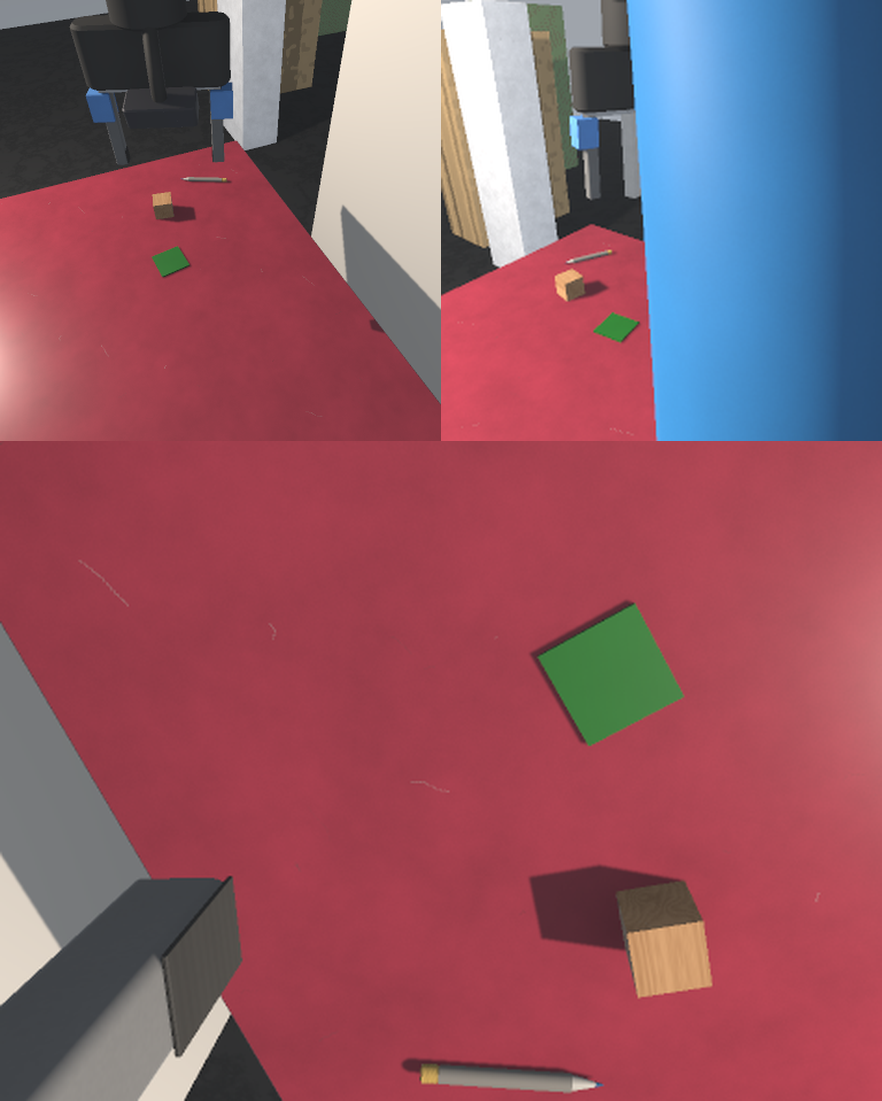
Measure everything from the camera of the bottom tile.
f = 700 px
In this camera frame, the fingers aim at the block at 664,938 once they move down.
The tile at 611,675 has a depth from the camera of 312 millimeters.
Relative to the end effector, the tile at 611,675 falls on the right.
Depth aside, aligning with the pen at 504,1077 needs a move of 19 millimeters left and 225 millimeters down.
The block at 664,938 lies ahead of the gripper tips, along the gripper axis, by 190 millimeters.
